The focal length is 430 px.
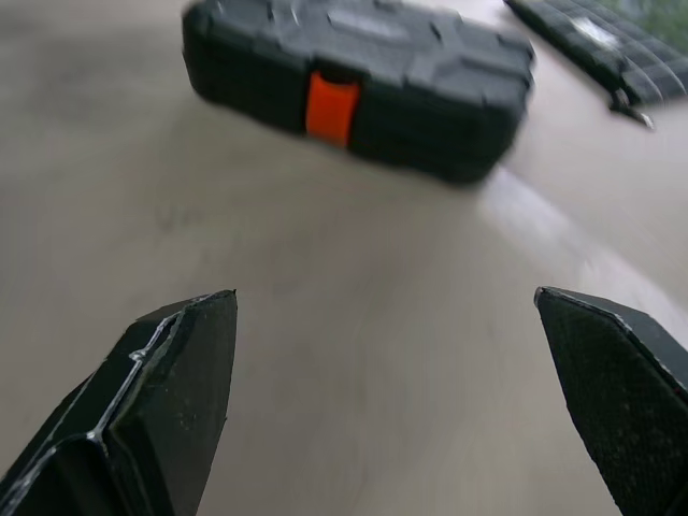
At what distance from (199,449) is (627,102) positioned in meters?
0.44

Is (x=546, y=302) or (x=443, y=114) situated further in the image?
(x=443, y=114)

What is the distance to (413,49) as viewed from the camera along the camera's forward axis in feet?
0.84

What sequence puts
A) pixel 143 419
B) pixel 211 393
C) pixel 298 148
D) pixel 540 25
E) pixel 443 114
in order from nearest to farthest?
pixel 143 419, pixel 211 393, pixel 443 114, pixel 298 148, pixel 540 25

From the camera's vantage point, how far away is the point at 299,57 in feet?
0.79

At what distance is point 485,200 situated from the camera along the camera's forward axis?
0.27 m

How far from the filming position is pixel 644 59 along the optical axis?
393 millimetres

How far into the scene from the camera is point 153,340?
6.8 cm

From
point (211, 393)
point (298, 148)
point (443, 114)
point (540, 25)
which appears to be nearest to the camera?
point (211, 393)

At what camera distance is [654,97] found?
0.37 m

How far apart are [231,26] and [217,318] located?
0.731ft

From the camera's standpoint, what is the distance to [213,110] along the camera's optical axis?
0.29 meters

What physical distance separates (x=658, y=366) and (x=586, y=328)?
0.02m

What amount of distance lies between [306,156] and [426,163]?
0.248 feet

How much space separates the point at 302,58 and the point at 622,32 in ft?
1.24

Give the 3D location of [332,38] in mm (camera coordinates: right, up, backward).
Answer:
(-4, 133, -252)

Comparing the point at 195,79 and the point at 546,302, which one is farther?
the point at 195,79

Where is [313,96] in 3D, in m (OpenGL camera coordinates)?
(-0.016, 0.098, -0.252)

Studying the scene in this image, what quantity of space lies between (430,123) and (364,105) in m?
0.04

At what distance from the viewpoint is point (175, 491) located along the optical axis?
2.56 inches

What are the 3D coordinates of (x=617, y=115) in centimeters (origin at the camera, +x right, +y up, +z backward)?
(24.1, 12.6, -36.4)

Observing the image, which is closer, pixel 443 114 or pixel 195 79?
pixel 443 114

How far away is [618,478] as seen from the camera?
0.234 ft
